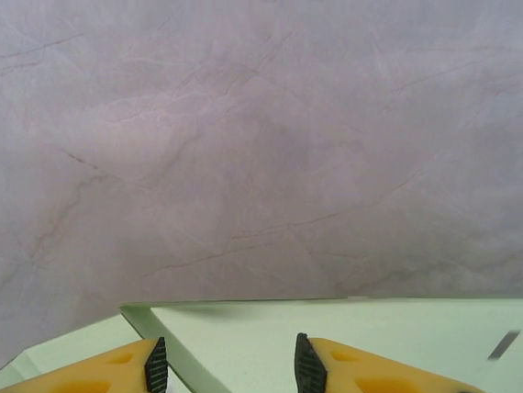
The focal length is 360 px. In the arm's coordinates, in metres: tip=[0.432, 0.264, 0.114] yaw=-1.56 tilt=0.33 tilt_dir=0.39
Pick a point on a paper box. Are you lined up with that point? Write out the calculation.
Paper box: pixel (428, 334)
Where the gripper would land: (254, 259)
Gap right in the image ≈ 0.076 m
Gap up in the image ≈ -0.022 m
Image right, in the arm's axes = (cos(yaw), sin(yaw)) = (cos(-1.56), sin(-1.56)) = (0.011, -1.000)
Image up, in the arm's axes = (-sin(yaw), cos(yaw)) = (1.000, 0.011)
Move = gap right × image right + gap up × image up = 0.076 × (0.011, -1.000) + (-0.022) × (1.000, 0.011) = (-0.021, -0.076) m
Target = tip + move = (0.432, 0.264) + (-0.021, -0.076) = (0.411, 0.188) m
Length of the move = √((-0.021)² + (-0.076)²) = 0.079 m
Lined up (within 0.02 m)? 0.079 ≥ 0.02, so no
